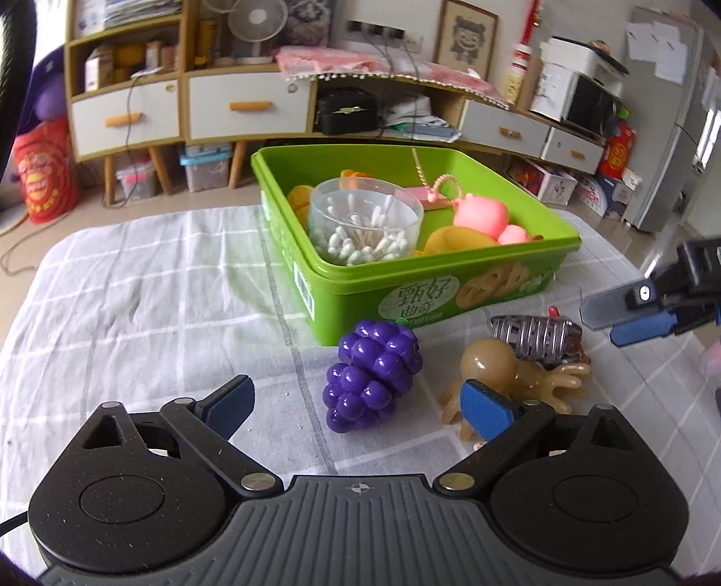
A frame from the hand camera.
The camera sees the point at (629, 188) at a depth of 56 inches.
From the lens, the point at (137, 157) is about 33 inches away.
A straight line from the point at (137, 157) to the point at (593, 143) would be 77 inches long.
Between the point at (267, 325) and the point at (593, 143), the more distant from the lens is the point at (593, 143).
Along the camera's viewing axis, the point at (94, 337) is 7 inches out.
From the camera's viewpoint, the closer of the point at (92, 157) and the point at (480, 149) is the point at (92, 157).
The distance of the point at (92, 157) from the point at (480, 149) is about 54 inches.
